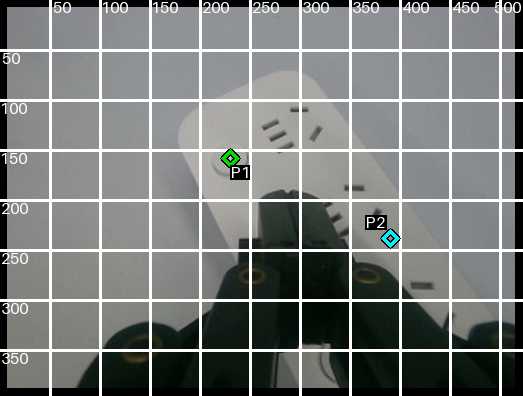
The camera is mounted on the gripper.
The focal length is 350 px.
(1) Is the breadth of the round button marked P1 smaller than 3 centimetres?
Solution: yep
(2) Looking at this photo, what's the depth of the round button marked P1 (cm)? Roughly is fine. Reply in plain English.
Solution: The distance between the camera and the round button marked P1 comes out to 14 centimetres.
